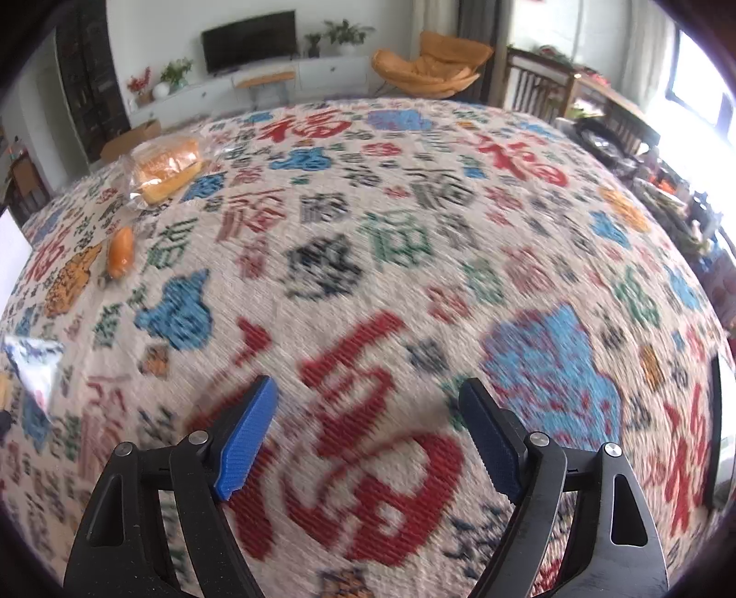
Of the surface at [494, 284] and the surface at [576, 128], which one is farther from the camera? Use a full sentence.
Depth comparison of the surface at [576, 128] and the surface at [494, 284]: the farther is the surface at [576, 128].
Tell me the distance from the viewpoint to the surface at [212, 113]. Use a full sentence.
From where the picture was taken, the surface at [212, 113] is about 73.7 inches away.
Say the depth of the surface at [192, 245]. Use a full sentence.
The distance from the camera to the surface at [192, 245] is 7.0 inches.
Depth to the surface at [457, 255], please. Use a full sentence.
Looking through the camera, the surface at [457, 255] is about 6.6 inches away.
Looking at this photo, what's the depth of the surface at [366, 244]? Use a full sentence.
From the lens, the surface at [366, 244] is about 6.8 inches away.
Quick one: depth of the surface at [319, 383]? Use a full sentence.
The distance from the camera to the surface at [319, 383] comes out to 4.9 inches.
